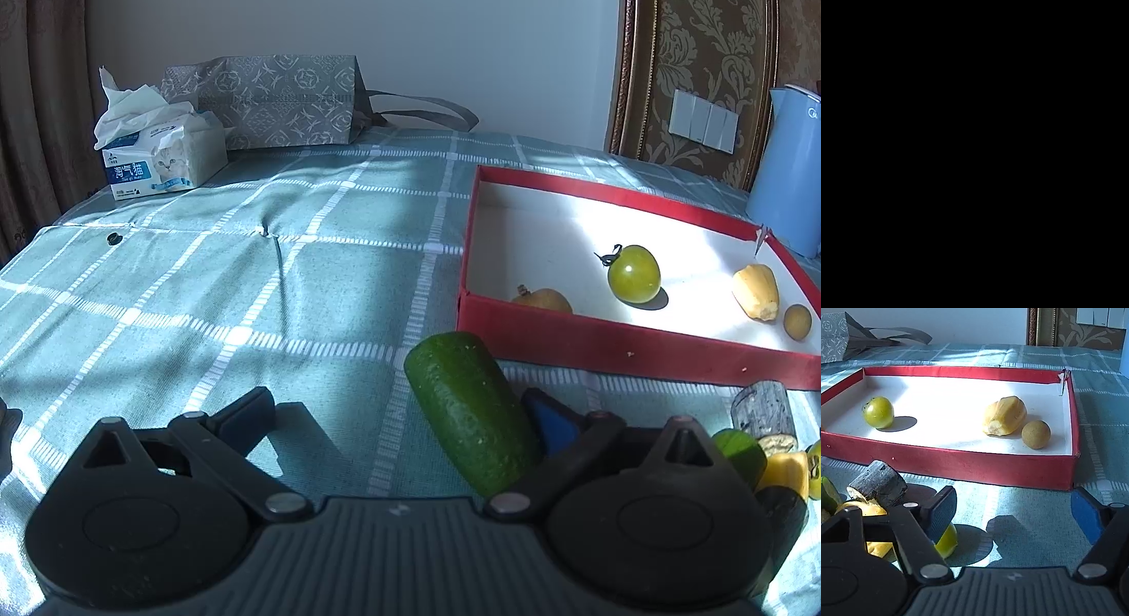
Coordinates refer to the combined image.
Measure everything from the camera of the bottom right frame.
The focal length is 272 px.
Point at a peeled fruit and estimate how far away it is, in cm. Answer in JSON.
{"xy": [1004, 415], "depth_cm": 26.8}
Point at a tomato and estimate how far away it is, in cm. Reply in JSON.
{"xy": [878, 412], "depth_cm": 26.4}
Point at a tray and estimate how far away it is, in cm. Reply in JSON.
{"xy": [980, 463], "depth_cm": 20.0}
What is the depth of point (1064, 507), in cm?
19.6
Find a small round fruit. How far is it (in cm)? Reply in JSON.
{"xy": [1035, 434], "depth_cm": 24.7}
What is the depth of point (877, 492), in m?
0.167
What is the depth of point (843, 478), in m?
0.213
